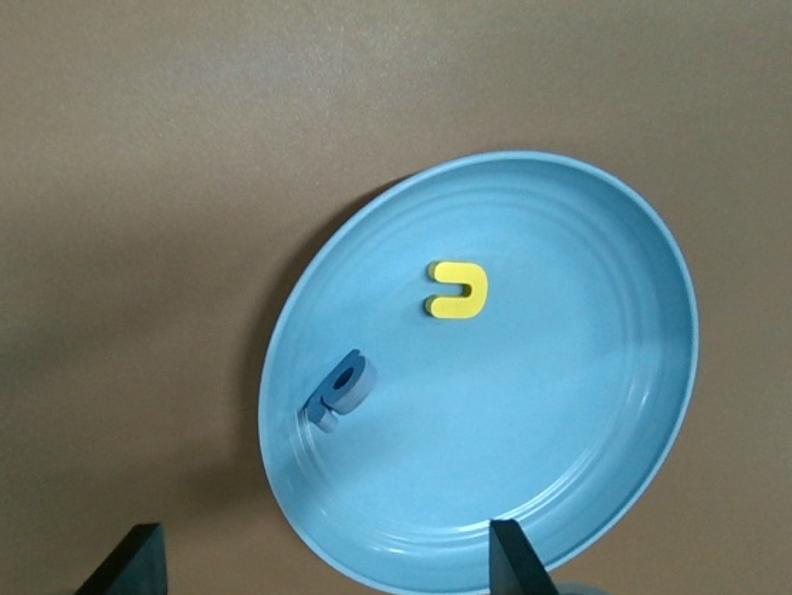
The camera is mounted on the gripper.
**Question:** If you pull the blue plate at (616, 455) toward the centre of the photo, on which side of it are you, left or right?
**Answer:** left

**Question:** To crop away whatever lies beyond the dark blue letter at (341, 392), on the side opposite the small yellow letter at (477, 290), which edge of the image would you trim, right or left?
**Answer:** left

**Question:** Suppose the dark blue letter at (341, 392) is moved to where the small yellow letter at (477, 290) now sits. Which way does it go in the image, left or right?
**Answer:** right

